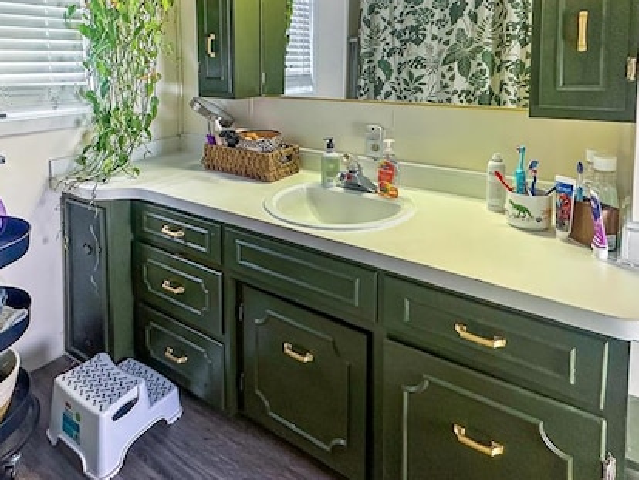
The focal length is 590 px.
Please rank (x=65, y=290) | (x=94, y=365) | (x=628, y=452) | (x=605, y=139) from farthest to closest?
(x=65, y=290), (x=94, y=365), (x=605, y=139), (x=628, y=452)

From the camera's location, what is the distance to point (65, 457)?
6.48 feet

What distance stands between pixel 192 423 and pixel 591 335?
147 cm

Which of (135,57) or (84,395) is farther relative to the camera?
(135,57)

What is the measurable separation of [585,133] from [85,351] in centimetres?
202

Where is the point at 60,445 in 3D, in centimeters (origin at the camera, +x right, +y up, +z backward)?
(-90, -72, -203)

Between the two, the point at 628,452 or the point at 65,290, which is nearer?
the point at 628,452

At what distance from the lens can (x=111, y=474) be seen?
1.89m

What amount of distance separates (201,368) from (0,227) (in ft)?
2.75

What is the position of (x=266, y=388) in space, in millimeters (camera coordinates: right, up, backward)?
(-179, -491, -1969)

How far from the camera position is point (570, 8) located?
1.47m

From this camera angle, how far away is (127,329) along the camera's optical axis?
2.34 m

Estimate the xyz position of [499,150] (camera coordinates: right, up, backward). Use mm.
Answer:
(573, 287, -1940)

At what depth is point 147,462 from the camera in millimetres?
1971

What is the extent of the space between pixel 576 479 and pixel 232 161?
1.63 m

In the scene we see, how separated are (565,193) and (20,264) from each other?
197 cm

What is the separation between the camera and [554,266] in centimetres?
144

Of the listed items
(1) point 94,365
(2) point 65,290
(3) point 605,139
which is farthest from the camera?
(2) point 65,290

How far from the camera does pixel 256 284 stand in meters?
1.89

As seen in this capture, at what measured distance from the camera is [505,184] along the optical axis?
1836 mm

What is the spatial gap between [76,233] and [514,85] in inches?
67.2

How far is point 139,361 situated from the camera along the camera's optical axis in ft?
7.73
